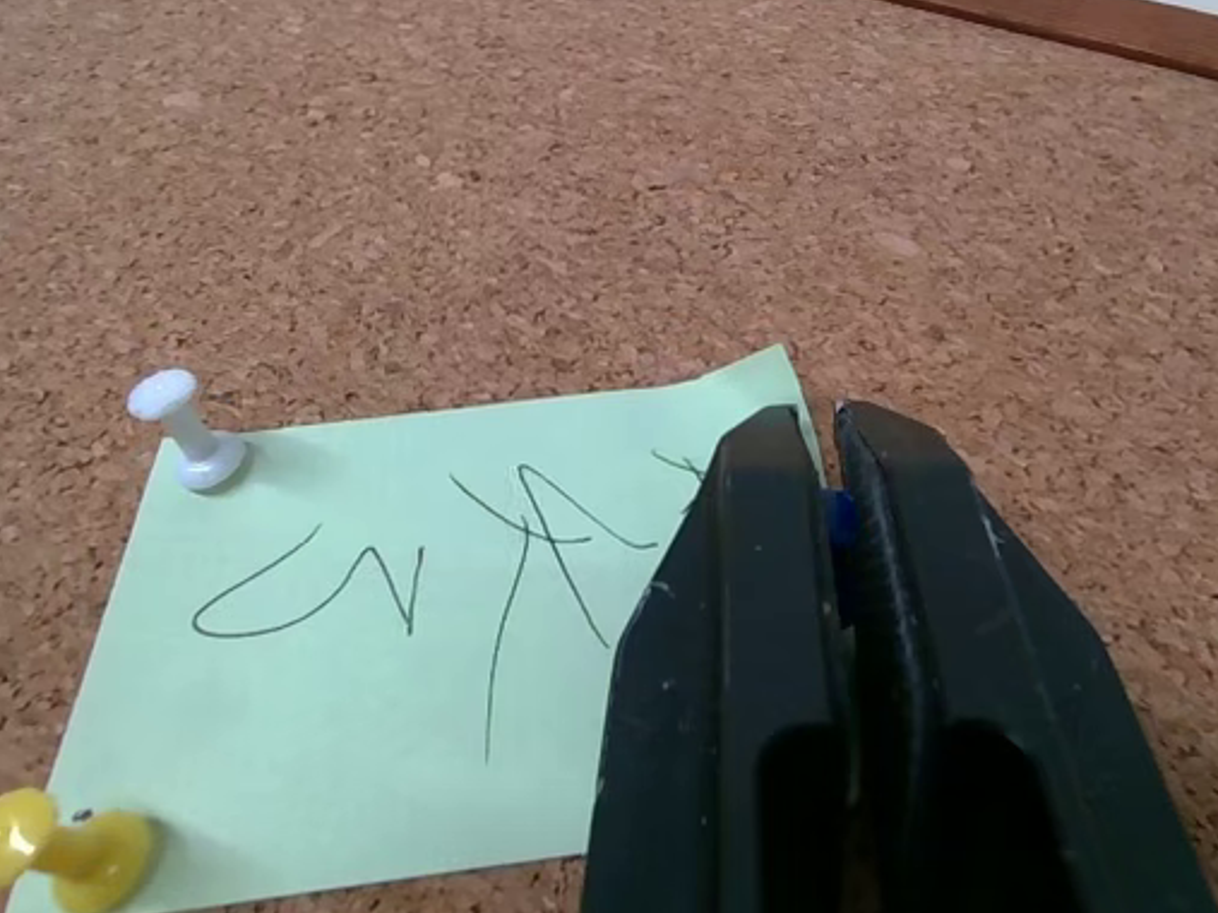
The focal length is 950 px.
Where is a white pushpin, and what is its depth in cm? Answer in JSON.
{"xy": [190, 436], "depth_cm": 10.1}
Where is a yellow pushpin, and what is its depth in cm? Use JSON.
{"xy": [61, 846], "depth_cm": 7.2}
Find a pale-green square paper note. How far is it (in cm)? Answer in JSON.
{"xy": [426, 676], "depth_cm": 9.2}
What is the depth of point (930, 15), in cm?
17.3
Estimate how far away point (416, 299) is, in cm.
12.6
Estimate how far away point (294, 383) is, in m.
0.116
